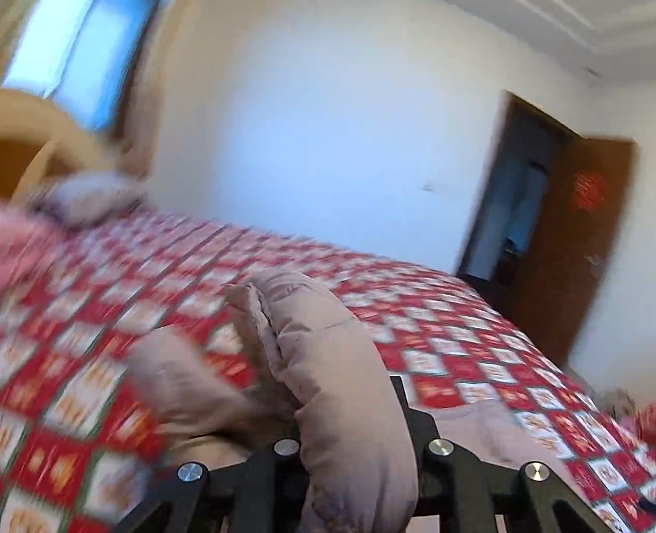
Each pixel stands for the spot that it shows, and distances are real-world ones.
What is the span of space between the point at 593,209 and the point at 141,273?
2780 millimetres

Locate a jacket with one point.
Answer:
(335,385)

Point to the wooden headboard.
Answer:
(5, 153)

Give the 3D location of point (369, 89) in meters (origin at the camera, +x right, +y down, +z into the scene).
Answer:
(0.259, -1.268, 2.006)

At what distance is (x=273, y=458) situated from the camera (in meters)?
0.071

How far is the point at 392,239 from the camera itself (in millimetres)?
2337

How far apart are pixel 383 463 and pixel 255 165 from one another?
222.8 cm

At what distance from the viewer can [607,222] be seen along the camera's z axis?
1.656 meters

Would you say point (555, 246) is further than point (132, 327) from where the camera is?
Yes

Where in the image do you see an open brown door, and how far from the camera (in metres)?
(579,237), 1.930 metres

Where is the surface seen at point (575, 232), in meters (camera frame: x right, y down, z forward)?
(1.952, -0.339, 1.981)

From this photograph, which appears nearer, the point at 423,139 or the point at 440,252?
the point at 423,139

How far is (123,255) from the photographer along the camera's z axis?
0.790 m

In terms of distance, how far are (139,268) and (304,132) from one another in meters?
1.650

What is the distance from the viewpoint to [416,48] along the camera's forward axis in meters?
1.907

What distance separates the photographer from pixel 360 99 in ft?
6.647

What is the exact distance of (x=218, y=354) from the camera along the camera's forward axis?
49.3 centimetres

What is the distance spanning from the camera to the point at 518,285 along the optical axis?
102.30 inches

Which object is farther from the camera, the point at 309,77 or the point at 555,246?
the point at 555,246

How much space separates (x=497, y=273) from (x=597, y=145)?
254.4cm
